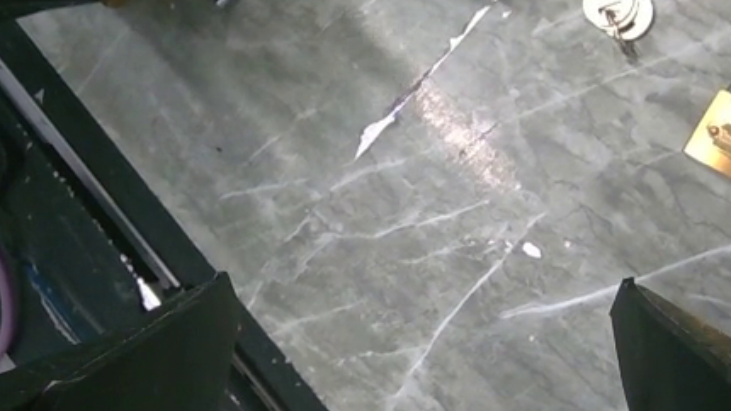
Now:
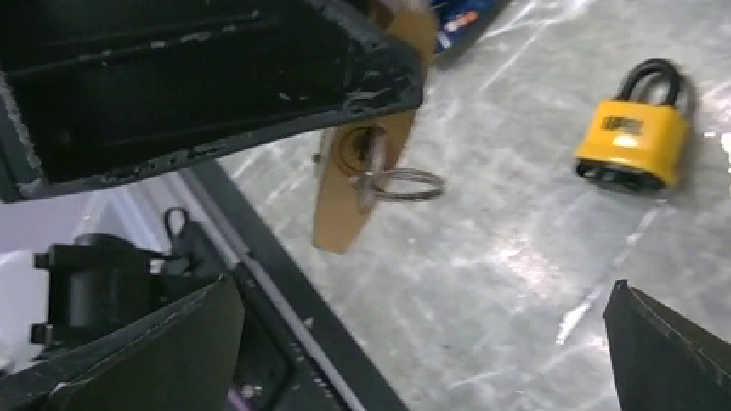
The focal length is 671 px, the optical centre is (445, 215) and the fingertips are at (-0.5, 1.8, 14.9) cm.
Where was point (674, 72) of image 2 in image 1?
out of view
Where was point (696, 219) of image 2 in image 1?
[533, 29]
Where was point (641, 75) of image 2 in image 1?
out of view
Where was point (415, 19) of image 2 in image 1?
out of view
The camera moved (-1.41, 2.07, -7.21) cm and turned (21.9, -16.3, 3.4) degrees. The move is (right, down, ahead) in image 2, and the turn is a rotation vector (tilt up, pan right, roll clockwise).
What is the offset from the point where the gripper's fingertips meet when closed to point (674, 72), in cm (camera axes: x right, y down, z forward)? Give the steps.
Same point in image 1: out of view, so can't triangulate
Estimated depth ≈ 33.5 cm
Right of the camera = (x − centre x) × depth / focal length = (674 − 445) × 33.5 / 671 = 11.4 cm
Down from the camera = (y − centre y) × depth / focal length = (72 − 215) × 33.5 / 671 = -7.1 cm
Offset = (right, down, depth) − fingertips = (11.4, -7.1, 33.5) − (-0.5, 1.8, 14.9) = (11.9, -8.9, 18.6) cm
Between the fingers? no
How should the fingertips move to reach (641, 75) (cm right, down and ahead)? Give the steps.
Same point in image 1: out of view, so can't triangulate
Estimated depth ≈ 34.7 cm
Right of the camera = (x − centre x) × depth / focal length = (641 − 445) × 34.7 / 671 = 10.1 cm
Down from the camera = (y − centre y) × depth / focal length = (75 − 215) × 34.7 / 671 = -7.2 cm
Offset = (right, down, depth) − fingertips = (10.1, -7.2, 34.7) − (-0.5, 1.8, 14.9) = (10.6, -9.0, 19.8) cm
Between the fingers? no
